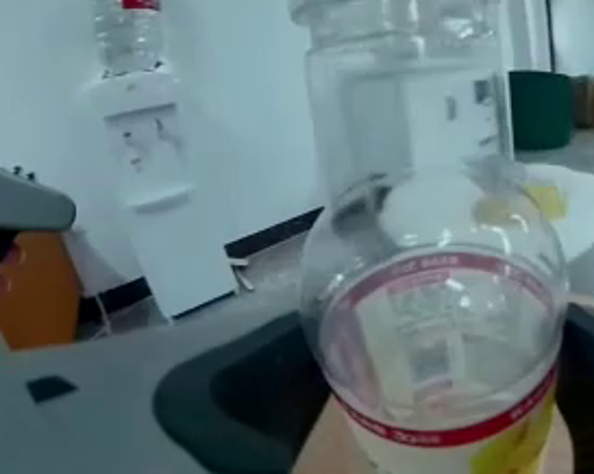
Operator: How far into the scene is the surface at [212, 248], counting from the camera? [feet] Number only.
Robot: 4.3
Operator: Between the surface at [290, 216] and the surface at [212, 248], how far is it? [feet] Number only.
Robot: 1.7
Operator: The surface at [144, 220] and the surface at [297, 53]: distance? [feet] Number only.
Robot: 3.2
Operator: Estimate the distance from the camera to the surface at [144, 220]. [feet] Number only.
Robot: 3.9
